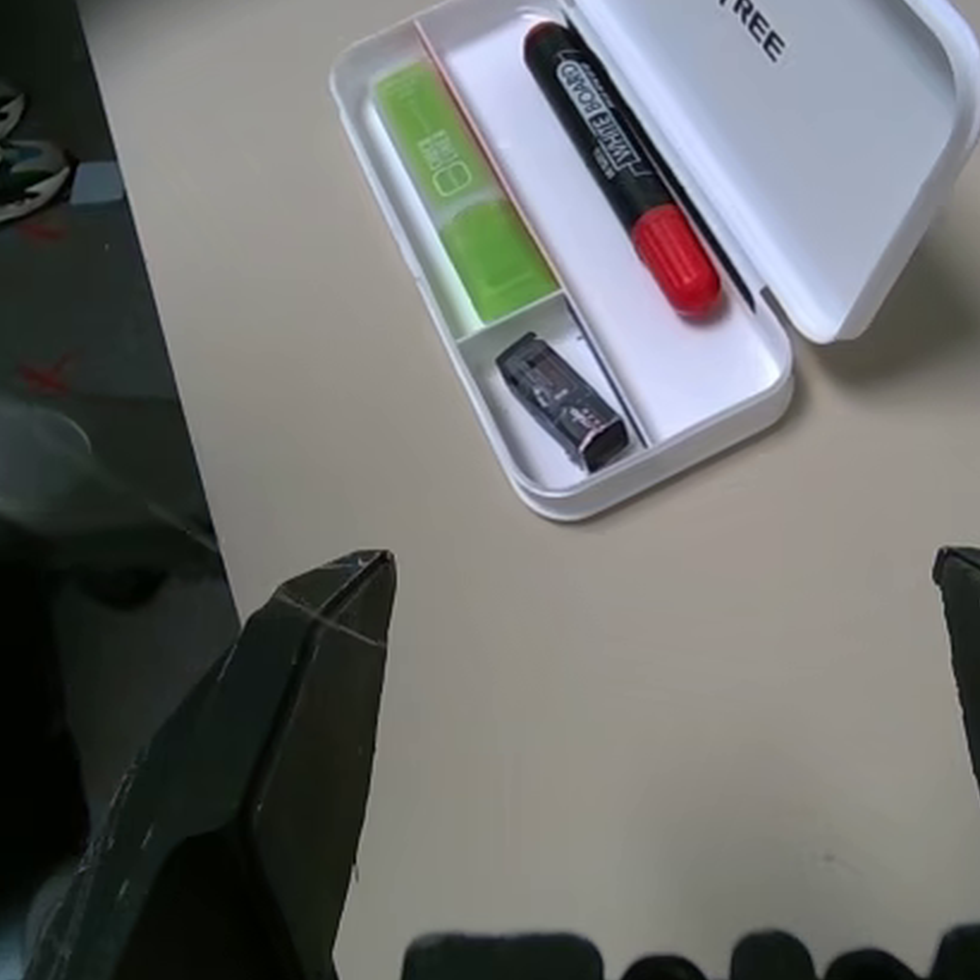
Q1. What's the grasp width for the red-and-black marker (mm)? Leave out the unit.
A1. 19

Q2. Quick check: width of the green highlighter (mm)? Leave out the unit.
A2. 24

Q3. what is distance between the red-and-black marker near x=572, y=77 and the green highlighter near x=488, y=242
[mm] Leave out the unit.
A3. 65

Q4. Which of the green highlighter and the case is at the greater distance from the camera?
A4. green highlighter

